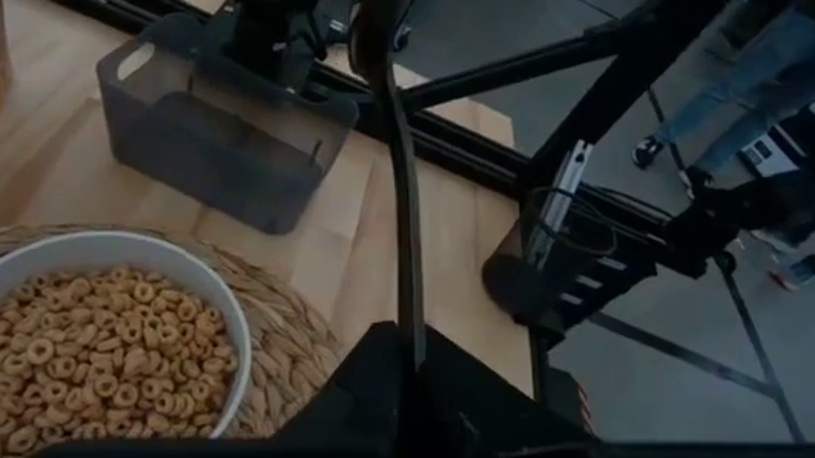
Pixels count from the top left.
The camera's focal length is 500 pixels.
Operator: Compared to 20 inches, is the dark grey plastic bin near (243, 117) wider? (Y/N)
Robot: N
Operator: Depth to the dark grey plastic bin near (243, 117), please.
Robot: Looks like 20.2 inches.
